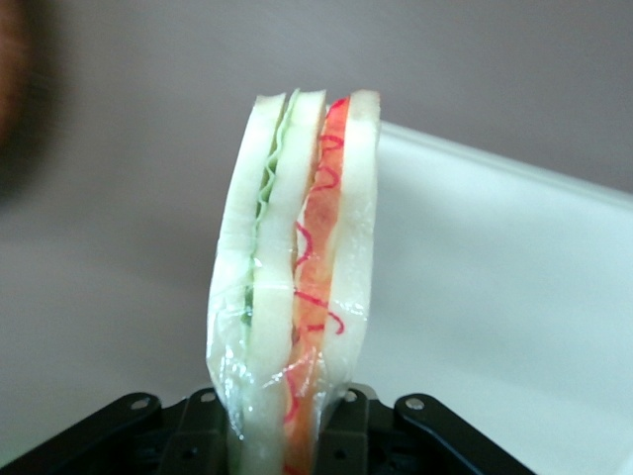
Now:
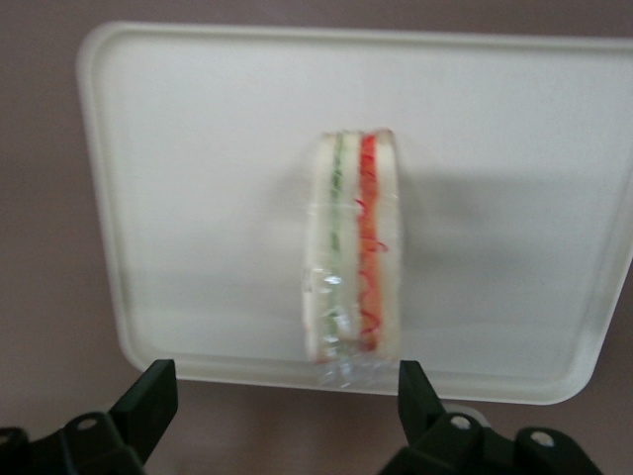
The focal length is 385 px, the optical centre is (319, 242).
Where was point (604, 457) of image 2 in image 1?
out of view
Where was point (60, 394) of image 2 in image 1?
hidden
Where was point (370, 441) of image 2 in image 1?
out of view
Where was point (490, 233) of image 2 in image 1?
[580, 359]
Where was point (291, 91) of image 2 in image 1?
[450, 201]
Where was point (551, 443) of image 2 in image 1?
on the gripper
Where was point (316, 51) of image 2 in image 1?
[485, 176]
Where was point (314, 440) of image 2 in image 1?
out of view
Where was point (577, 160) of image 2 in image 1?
out of view
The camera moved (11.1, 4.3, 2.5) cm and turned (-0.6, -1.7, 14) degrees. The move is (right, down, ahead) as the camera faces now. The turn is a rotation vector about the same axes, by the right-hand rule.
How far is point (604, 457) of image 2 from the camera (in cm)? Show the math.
Same point in image 1: out of view, so can't triangulate
Depth ~ 33.4 cm
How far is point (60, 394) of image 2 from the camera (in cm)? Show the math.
Same point in image 1: hidden, so can't triangulate
Depth ~ 35.0 cm
